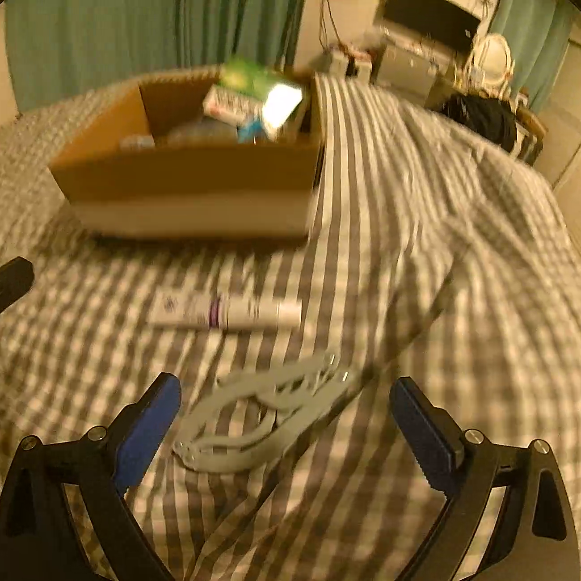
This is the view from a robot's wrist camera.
What's the minimum gripper opening that fits around the white tube located at (228, 310)?
Options: 0.122 metres | 0.028 metres | 0.058 metres | 0.013 metres
0.028 metres
Which is closest to the camera between the brown cardboard box located at (196, 178) and the green carton located at (254, 90)?
Options: the green carton | the brown cardboard box
the brown cardboard box
Tell me the distance between the camera and the white tube located at (228, 310).
Options: 0.192 metres | 0.344 metres
0.192 metres
Camera distance of the grey-and-white checked bed cover located at (465, 267)?
Options: 0.303 metres | 0.189 metres | 0.486 metres
0.189 metres
